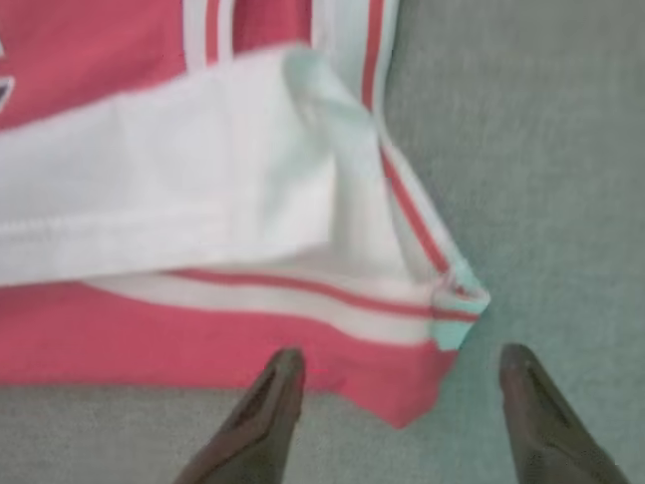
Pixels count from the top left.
point (429, 376) depth value	12.8 centimeters.
point (407, 454) distance from viewpoint	14.5 centimeters.
front-most of point (270, 242), point (65, 88)	Point (270, 242).
closest to lens, point (603, 317) or point (95, 26)	Point (603, 317).
point (65, 88) to point (270, 242) dist	7.8 centimeters.
point (434, 433) distance to camera	14.2 centimeters.
straight-line distance point (434, 433) to point (95, 26)	15.0 centimeters.
